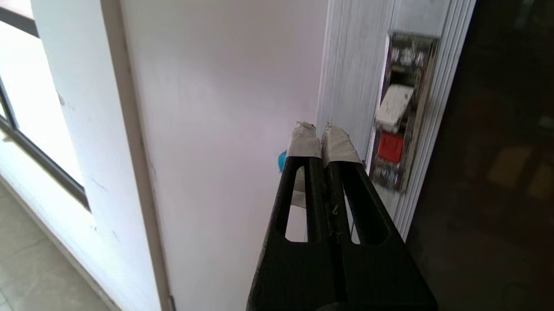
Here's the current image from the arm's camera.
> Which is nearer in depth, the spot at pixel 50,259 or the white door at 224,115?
white door at 224,115
